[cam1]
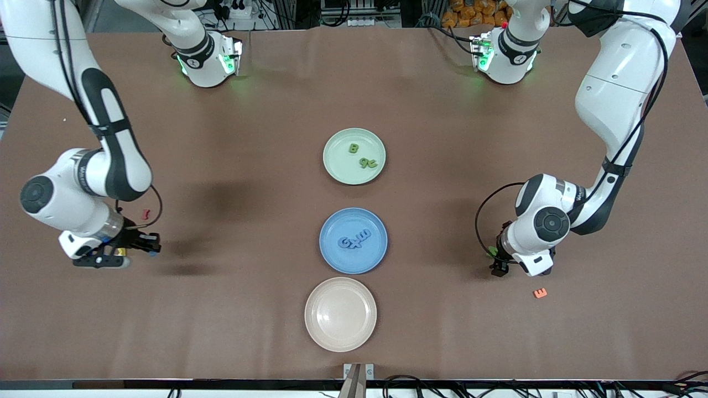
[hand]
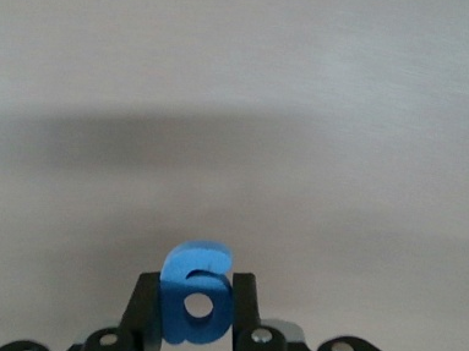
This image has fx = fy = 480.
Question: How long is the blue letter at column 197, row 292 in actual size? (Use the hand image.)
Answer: 3.3 centimeters

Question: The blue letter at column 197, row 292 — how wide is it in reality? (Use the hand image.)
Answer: 2.2 centimeters

